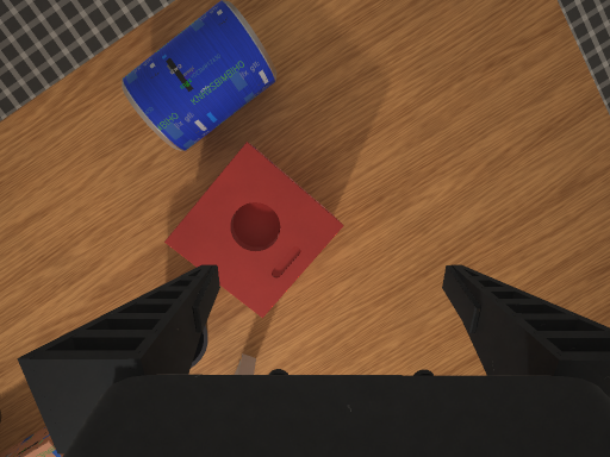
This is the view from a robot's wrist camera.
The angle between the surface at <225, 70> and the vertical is 65 deg.
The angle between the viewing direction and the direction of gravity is 10 deg.
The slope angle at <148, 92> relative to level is 10 deg.
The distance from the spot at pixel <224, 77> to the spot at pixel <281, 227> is 12.7 centimetres.
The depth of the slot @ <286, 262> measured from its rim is 0.3 centimetres.
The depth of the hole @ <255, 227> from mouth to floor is 1.7 centimetres.
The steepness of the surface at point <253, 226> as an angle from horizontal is 0 deg.
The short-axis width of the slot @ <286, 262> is 0.8 centimetres.
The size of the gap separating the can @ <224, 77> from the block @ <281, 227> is 3.0 centimetres.
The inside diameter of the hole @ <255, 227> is 4.2 centimetres.
